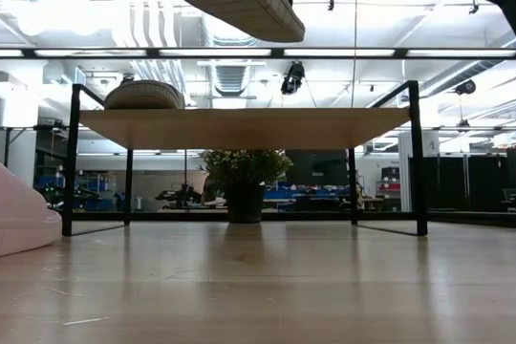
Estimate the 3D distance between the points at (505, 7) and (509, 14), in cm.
1.3
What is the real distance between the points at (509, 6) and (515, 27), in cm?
2.9
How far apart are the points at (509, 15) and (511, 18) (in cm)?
0.5
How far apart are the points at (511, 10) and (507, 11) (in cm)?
0.7
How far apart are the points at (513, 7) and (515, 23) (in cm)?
2.2
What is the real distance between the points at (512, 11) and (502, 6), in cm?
2.0
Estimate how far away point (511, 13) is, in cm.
42.1
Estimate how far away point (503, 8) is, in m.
0.43
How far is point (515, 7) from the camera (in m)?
0.41
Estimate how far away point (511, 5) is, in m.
0.41
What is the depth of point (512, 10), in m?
0.42
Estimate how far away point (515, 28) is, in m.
0.42
